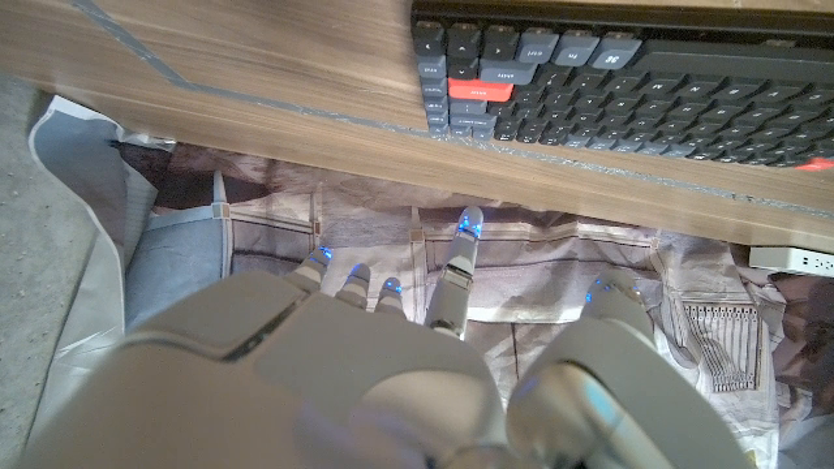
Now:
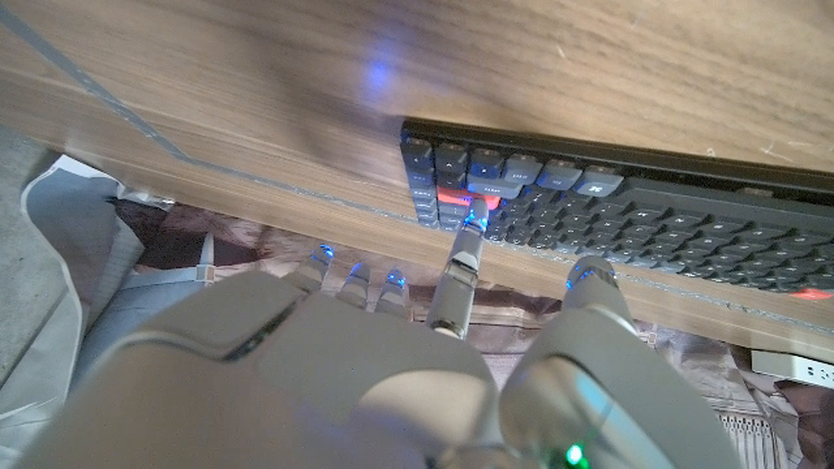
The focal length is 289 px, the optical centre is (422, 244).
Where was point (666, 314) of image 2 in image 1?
[671, 216]
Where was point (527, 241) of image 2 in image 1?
[538, 138]
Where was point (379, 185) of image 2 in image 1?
[387, 92]
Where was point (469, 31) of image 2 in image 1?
out of view
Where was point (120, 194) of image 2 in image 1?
[121, 137]
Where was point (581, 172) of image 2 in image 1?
[598, 40]
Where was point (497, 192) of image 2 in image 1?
[510, 77]
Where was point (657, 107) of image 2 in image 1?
out of view
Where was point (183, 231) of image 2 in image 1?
[190, 171]
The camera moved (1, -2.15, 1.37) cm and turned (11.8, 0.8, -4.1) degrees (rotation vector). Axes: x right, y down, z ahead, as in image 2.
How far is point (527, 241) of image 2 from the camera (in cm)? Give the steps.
Same point in image 1: (538, 138)
Lens distortion: small, but non-square pixels can throw off triangulation
Estimated depth ≈ 23.3 cm
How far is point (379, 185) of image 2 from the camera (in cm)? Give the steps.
Same point in image 1: (387, 92)
Lens distortion: small, but non-square pixels can throw off triangulation
Estimated depth ≈ 25.0 cm
